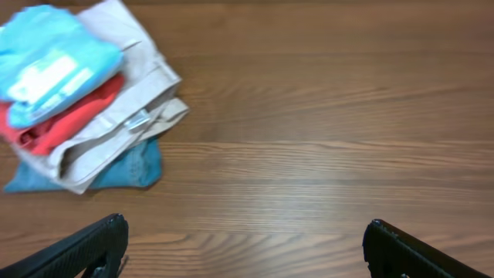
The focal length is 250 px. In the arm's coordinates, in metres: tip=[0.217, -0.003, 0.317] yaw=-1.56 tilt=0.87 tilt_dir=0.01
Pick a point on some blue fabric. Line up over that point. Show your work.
Blue fabric: pixel (134, 170)
Going straight down, the gripper lands at: (247, 245)
Gap right in the image ~ -0.185 m
Gap up in the image ~ 0.111 m
Image right, in the arm's axes = (cos(yaw), sin(yaw)) = (cos(-1.56), sin(-1.56)) = (0.011, -1.000)
Image up, in the arm's axes = (-sin(yaw), cos(yaw)) = (1.000, 0.011)
Move = gap right * image right + gap up * image up = -0.185 * (0.011, -1.000) + 0.111 * (1.000, 0.011) = (0.109, 0.186) m
New position = tip + move = (0.217, -0.003) + (0.109, 0.186) = (0.326, 0.183) m
Distance to move = sqrt(0.109**2 + 0.186**2) = 0.216 m
Lined up to begin with (within 0.02 m)? 0.216 >= 0.02, so no
